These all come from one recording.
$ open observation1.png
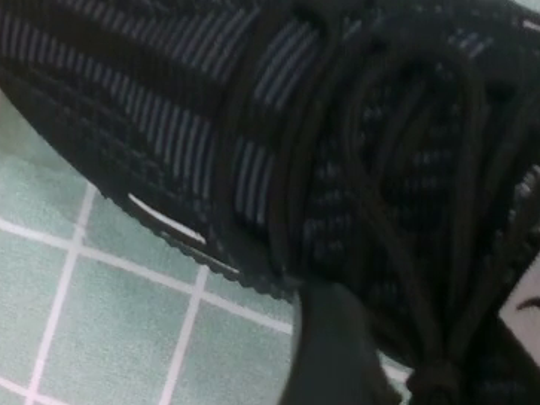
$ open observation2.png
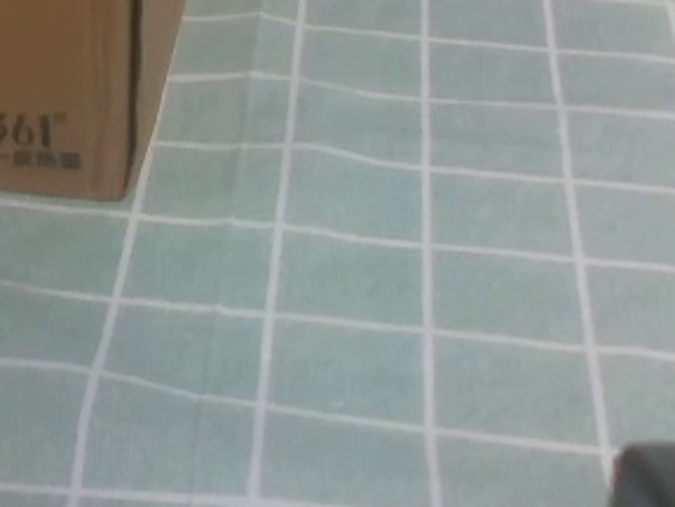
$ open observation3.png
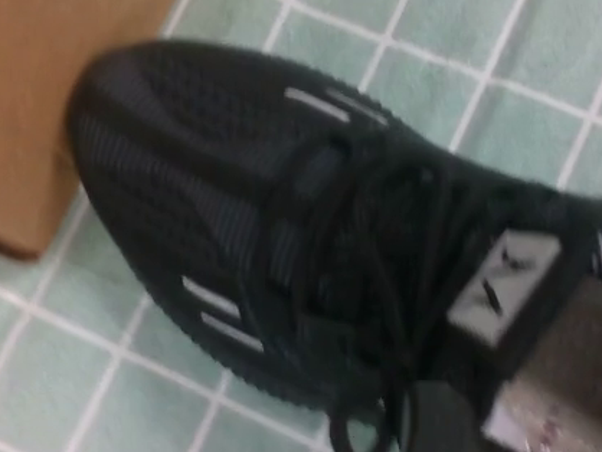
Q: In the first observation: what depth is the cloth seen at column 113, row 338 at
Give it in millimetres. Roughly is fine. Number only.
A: 268
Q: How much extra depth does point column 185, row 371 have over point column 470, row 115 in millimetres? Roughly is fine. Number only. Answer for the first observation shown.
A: 112
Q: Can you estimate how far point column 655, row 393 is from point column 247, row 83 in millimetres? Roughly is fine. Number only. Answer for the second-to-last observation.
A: 184
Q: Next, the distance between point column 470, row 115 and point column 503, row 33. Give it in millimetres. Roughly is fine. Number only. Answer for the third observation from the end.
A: 23
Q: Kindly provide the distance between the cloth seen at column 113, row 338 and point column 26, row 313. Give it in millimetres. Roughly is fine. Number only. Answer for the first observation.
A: 29
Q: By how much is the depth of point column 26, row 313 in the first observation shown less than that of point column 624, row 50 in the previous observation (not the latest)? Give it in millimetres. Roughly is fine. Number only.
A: 263
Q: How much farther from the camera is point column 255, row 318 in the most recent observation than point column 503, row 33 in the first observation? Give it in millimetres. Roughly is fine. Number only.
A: 84
